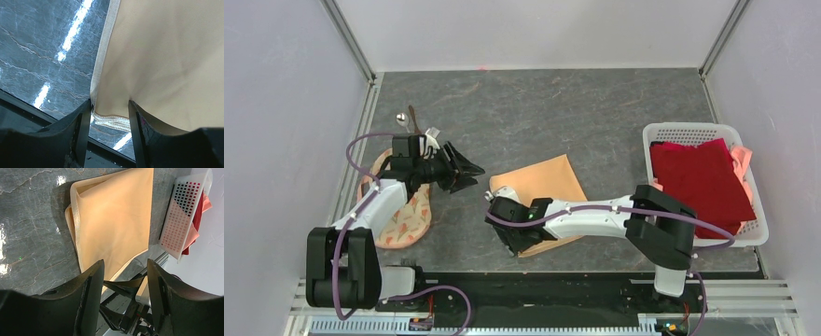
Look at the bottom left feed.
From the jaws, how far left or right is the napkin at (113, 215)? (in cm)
2.5 cm to the left
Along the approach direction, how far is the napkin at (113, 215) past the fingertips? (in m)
Around 0.149 m
